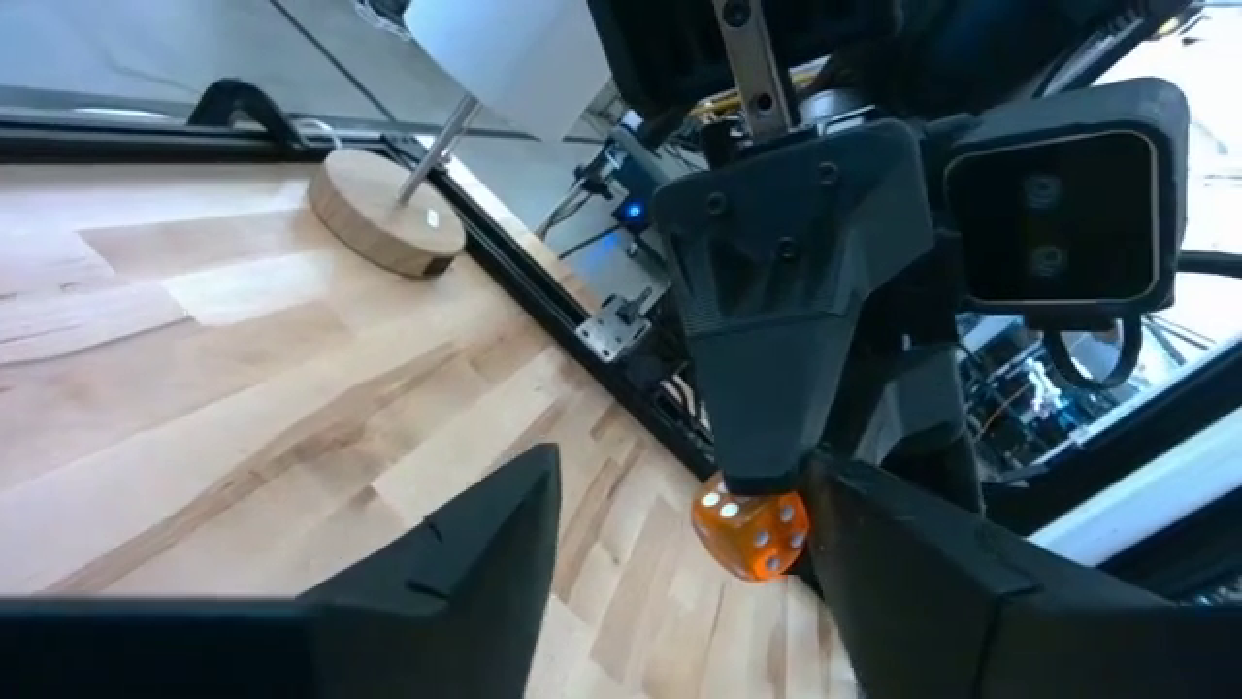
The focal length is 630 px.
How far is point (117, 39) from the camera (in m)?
1.854
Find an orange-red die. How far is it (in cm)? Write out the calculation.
Position in the image: (751, 531)
Edges: (692, 515), (804, 546)
Span in pixels = sqrt((804 - 692)^2 + (546 - 515)^2) = 116 px
True span ≈ 1.9 cm
Distance from the camera = focal length * true span / span in pixels = 630 * 1.9 / 116 = 10.3 cm
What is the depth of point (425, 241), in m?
0.559
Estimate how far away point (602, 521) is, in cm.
51.0
